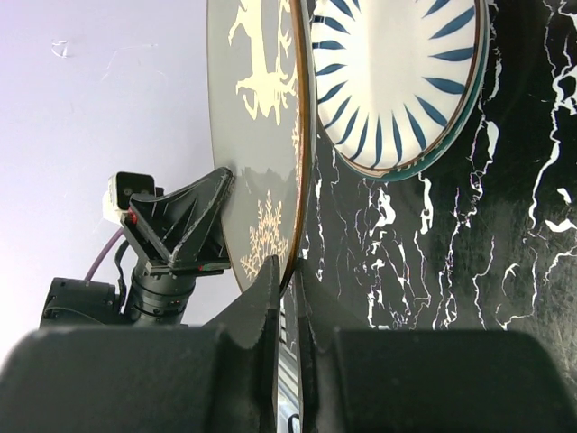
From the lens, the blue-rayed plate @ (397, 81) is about 0.306 meters away.
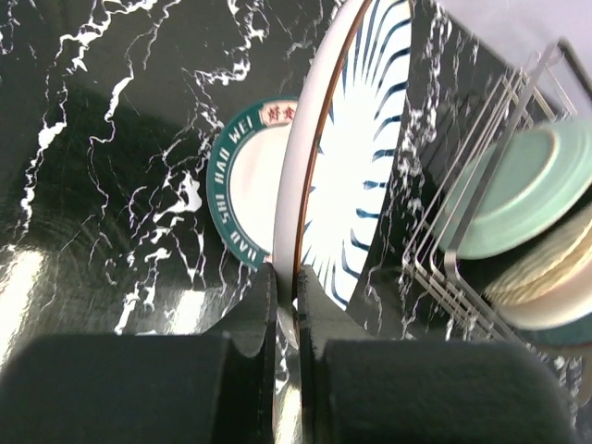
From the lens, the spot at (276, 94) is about 0.406 meters away.
